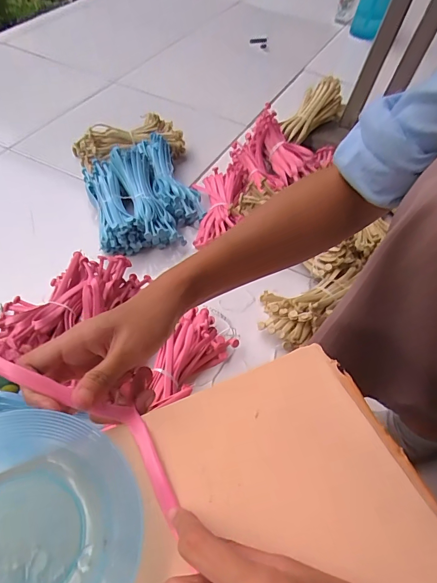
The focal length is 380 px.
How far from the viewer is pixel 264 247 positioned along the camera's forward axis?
0.316 metres

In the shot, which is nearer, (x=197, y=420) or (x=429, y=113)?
(x=197, y=420)

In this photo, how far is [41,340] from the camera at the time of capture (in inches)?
17.02

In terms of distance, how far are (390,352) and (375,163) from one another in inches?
6.24

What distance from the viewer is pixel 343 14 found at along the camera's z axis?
1.411 metres

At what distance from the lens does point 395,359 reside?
0.355m

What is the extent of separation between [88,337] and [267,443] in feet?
0.441

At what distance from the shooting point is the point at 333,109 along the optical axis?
0.903 meters

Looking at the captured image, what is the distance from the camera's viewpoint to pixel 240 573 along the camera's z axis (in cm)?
14.4

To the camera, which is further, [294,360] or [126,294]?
[126,294]

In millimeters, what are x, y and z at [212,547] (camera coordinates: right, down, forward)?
(-3, 115, 152)

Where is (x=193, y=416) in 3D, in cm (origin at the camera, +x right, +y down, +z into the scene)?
(-1.7, 8.5, 24.1)

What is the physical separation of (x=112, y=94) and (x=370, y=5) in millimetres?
813

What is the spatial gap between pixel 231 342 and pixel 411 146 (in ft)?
1.067

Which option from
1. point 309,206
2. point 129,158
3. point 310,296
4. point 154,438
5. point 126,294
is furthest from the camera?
point 129,158

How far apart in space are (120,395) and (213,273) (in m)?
0.116

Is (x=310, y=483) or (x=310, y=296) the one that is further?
(x=310, y=296)

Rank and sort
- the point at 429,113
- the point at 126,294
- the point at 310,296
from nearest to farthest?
the point at 429,113 < the point at 126,294 < the point at 310,296

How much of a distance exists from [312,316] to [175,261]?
27.9cm

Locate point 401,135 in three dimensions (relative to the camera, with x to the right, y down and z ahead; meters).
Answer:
(0.119, -0.098, 0.286)

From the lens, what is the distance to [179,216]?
2.301 ft

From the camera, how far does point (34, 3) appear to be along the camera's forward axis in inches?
88.02

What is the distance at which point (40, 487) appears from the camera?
192mm
